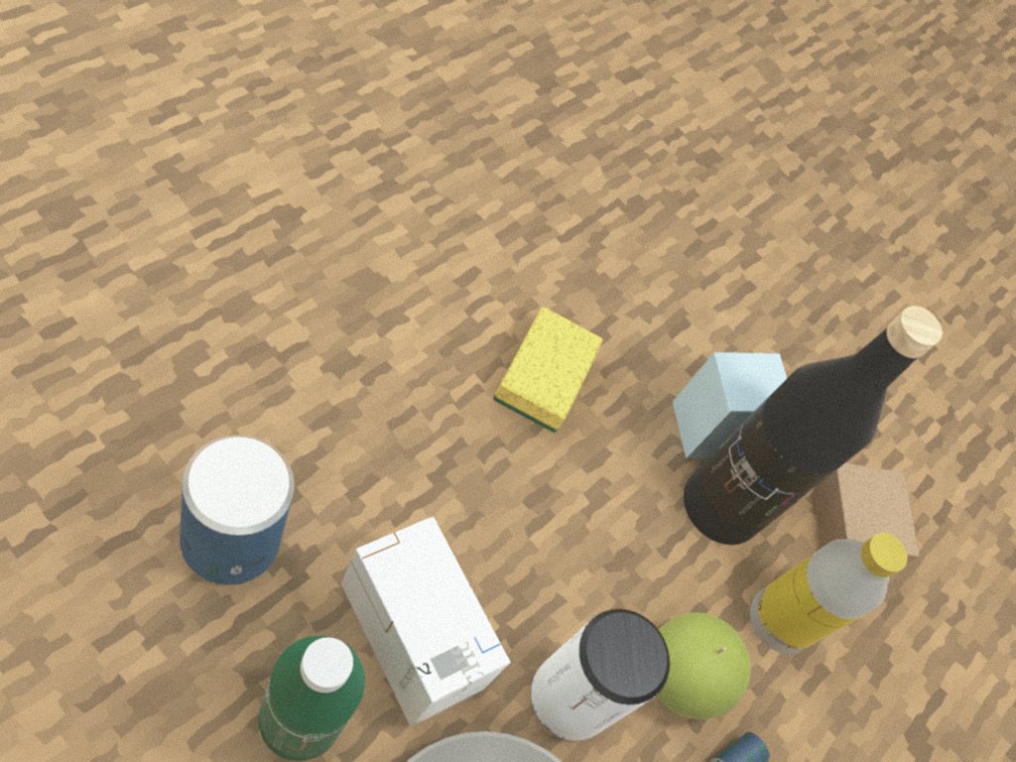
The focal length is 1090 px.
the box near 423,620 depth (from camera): 760 millimeters
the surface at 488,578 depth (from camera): 871 millimeters
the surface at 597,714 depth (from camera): 755 millimeters
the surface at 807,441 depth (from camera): 794 millimeters
